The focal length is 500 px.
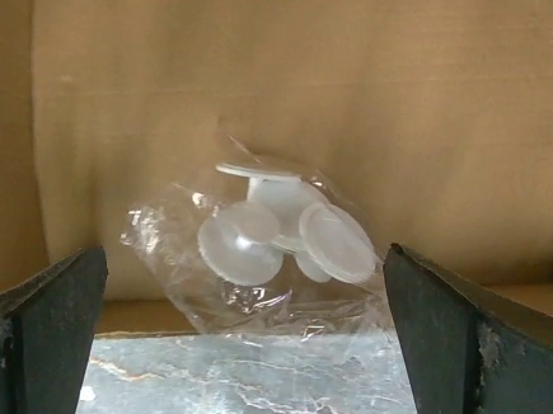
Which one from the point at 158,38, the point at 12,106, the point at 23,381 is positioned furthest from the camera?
the point at 158,38

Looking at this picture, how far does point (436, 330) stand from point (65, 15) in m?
0.210

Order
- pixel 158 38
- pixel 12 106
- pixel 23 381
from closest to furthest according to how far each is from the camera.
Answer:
pixel 23 381 → pixel 12 106 → pixel 158 38

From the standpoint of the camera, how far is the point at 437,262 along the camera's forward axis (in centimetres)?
23.9

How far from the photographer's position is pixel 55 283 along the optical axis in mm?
112

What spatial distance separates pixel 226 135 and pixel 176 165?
28mm

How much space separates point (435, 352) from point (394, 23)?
171mm

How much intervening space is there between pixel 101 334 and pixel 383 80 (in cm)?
16.7

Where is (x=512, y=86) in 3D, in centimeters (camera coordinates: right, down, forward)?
(11.2, -5.7, 24.0)

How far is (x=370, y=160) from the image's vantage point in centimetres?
23.6

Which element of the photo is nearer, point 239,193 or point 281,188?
point 281,188

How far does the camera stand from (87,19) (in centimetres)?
22.6

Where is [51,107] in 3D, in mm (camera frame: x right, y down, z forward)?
(-105, -47, 225)

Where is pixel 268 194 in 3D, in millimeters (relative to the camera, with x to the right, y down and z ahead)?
(-3, -5, 209)

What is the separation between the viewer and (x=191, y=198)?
0.230 meters

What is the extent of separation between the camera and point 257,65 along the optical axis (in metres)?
0.231

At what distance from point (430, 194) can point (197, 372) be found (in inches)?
5.41

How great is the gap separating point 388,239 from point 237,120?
0.090 metres

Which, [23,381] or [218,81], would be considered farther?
[218,81]

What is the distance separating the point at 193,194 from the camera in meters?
0.230

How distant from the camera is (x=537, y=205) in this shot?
24.1cm

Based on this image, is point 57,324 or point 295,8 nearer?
point 57,324

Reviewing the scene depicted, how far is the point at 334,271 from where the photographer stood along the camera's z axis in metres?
0.189
